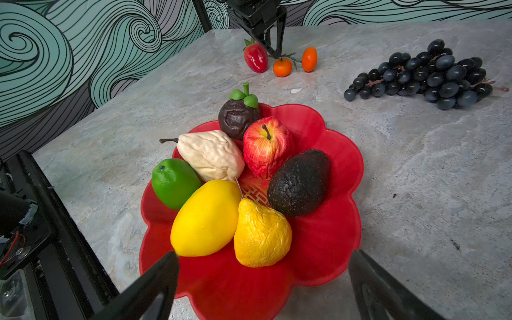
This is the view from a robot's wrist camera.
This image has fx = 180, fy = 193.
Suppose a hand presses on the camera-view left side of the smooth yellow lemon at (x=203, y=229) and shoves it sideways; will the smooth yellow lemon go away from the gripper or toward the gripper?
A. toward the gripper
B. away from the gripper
A.
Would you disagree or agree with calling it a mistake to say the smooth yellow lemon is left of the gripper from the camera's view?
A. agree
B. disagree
B.
